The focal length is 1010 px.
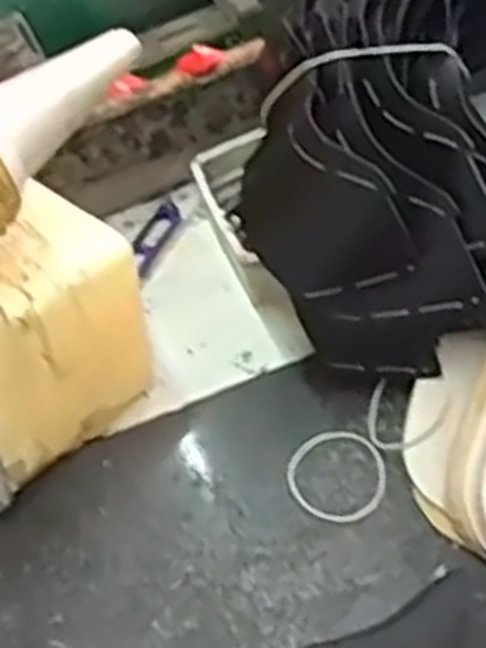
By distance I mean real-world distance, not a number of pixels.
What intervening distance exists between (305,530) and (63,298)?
174 millimetres

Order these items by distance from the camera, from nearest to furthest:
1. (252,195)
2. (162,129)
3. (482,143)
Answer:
(482,143) → (252,195) → (162,129)

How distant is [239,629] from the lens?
1.665ft

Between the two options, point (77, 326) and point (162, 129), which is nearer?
point (77, 326)

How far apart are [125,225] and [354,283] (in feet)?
0.752

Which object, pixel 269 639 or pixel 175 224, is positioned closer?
pixel 269 639

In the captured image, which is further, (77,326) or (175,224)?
(175,224)

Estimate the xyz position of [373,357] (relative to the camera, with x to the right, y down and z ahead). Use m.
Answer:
(0.072, 0.019, 0.553)

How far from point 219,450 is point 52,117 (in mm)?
199

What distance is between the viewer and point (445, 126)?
0.497 m

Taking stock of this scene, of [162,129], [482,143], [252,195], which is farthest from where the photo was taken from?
[162,129]

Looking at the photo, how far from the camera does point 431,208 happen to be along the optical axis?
0.495 meters

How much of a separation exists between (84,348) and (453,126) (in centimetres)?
22.4

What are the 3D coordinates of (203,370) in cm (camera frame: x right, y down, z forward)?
(-2.3, 2.8, 61.9)

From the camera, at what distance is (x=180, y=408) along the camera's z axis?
59.8 centimetres

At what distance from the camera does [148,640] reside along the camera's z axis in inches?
20.12

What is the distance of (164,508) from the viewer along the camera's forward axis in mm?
551

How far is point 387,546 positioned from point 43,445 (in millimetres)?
195

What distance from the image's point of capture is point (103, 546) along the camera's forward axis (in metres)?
0.544

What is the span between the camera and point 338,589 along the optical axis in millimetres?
510

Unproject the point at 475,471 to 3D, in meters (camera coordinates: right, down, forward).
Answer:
(0.118, 0.075, 0.504)

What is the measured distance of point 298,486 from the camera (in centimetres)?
54.6

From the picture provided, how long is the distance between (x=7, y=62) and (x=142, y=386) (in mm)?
1440
